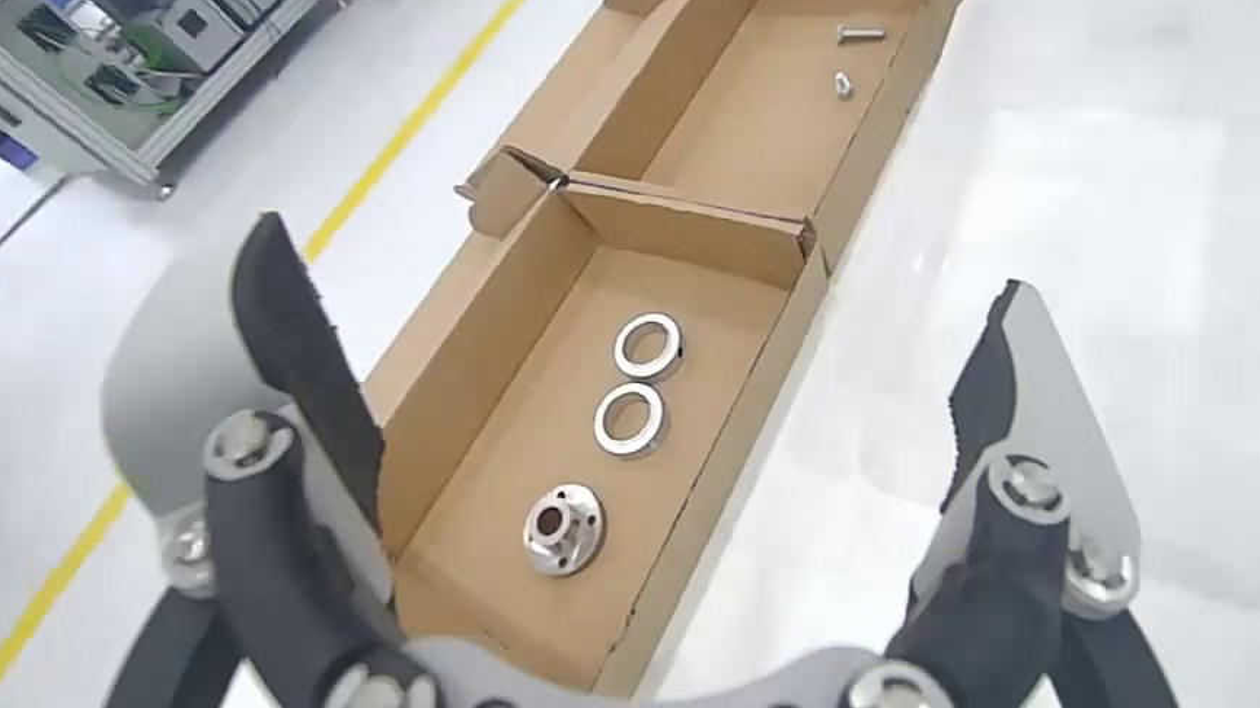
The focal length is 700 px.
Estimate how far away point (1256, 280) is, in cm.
36.1
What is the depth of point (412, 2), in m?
2.843
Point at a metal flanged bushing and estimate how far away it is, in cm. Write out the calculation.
Pixel: (562, 532)
Endpoints: (563, 484), (563, 574)
Size in the image = 574 - 484 = 90 px
Real size: about 5.5 cm
Distance from the camera = focal length * real size / size in the image = 700 * 5.5 / 90 = 42.8 cm
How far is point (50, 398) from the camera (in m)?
2.162
